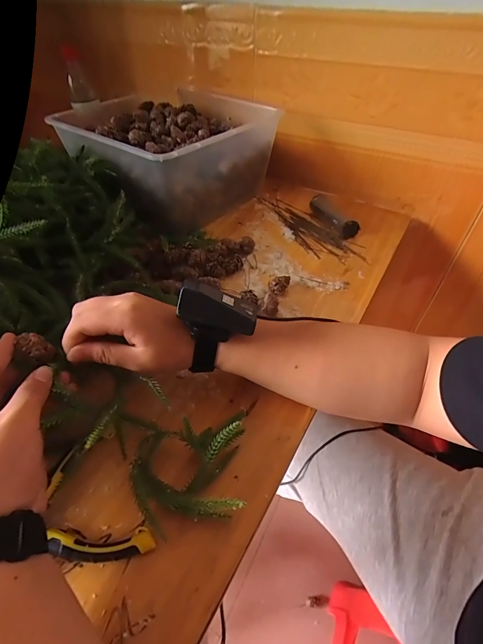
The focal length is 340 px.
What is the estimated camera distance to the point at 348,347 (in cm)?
32.6

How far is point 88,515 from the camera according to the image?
28.0cm

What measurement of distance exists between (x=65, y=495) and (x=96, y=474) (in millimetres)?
28

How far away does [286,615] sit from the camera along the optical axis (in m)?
0.781

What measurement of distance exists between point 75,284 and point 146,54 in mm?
613

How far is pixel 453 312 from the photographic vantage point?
0.699 meters

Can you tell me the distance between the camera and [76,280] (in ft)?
1.318

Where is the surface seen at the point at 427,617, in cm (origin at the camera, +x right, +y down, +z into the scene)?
(19.1, 30.4, 34.4)

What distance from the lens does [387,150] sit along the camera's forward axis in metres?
0.592

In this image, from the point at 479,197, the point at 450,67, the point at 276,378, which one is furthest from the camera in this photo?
the point at 479,197

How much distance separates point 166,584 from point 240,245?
42.5 cm

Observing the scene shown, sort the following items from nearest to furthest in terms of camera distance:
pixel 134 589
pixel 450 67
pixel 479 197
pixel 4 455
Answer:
pixel 4 455
pixel 134 589
pixel 450 67
pixel 479 197

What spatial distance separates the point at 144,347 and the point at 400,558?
1.313 ft

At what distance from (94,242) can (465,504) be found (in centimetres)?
58.7

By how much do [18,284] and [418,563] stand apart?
55.0 centimetres

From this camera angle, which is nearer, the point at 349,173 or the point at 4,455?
the point at 4,455

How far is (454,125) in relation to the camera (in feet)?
1.757

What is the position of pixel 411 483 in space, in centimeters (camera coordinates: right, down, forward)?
(23.5, 22.4, 46.3)

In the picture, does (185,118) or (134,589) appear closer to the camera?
(134,589)

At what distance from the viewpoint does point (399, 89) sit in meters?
0.538

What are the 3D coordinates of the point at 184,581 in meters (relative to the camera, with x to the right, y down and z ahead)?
(-0.043, 0.194, 0.251)

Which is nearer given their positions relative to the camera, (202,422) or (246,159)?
(202,422)

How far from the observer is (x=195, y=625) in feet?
0.769
